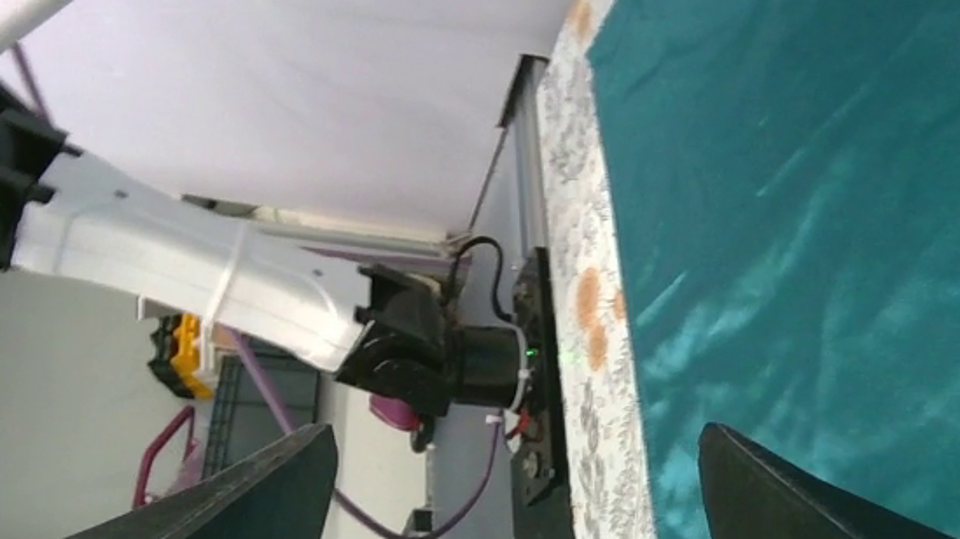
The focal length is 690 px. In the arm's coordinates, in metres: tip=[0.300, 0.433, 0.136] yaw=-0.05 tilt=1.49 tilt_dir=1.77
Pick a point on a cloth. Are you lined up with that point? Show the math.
Cloth: at (838, 104)
Spot straight below the gripper: (927, 479)
Error right in the image ≈ 0.005 m, ignoring height (the point only appears left of the landing spot because of the viewpoint)
Error up in the image ≈ 0.127 m
Image right, in the arm's axes = (cos(yaw), sin(yaw)) = (cos(-0.05), sin(-0.05)) = (0.999, -0.050)
Image up, in the arm's axes = (-sin(yaw), cos(yaw)) = (0.050, 0.999)
Move = error right × image right + error up × image up = 0.005 × (0.999, -0.050) + 0.127 × (0.050, 0.999) = (0.011, 0.127) m
New position = tip + move = (0.300, 0.433) + (0.011, 0.127) = (0.311, 0.560) m
Length of the move = √(0.011² + 0.127²) = 0.127 m
Lined up (within 0.02 m)? 0.127 ≥ 0.02, so no
